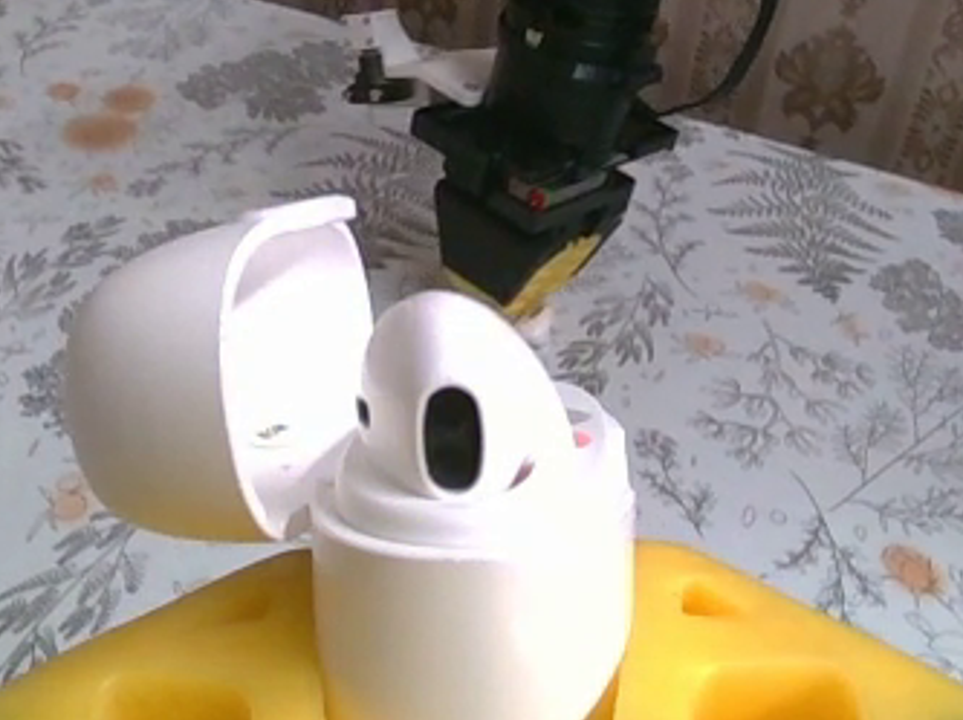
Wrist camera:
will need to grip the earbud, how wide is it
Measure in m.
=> 0.012 m.
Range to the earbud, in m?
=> 0.067 m.
